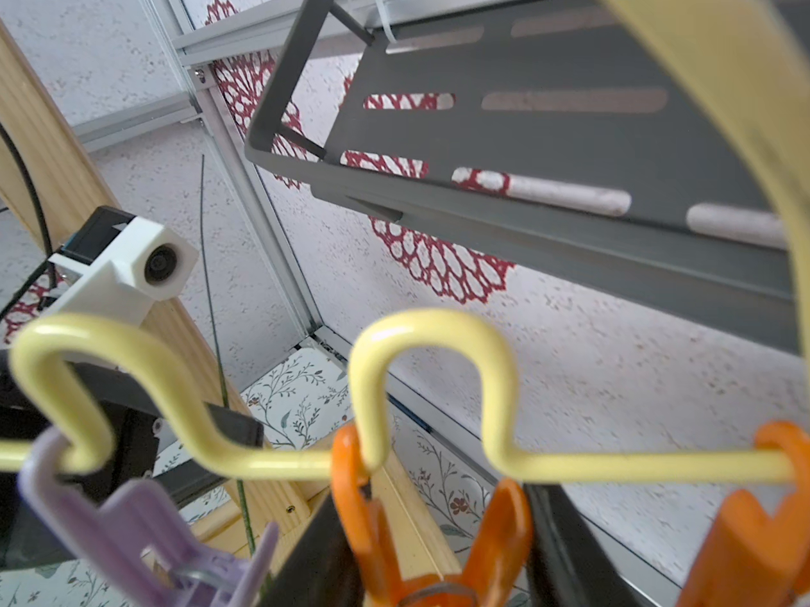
Operator: If a marble started at the lilac clothespin at (x=123, y=537) and rolled straight toward the right edge of the photo, would it cross the photo's centre line?
Robot: yes
Operator: Suppose a hand passes sideways just in front of the lens, blocking the lilac clothespin at (x=123, y=537) later than the orange clothespin at (x=469, y=593). From which side, right or left, did it enter?
Robot: right
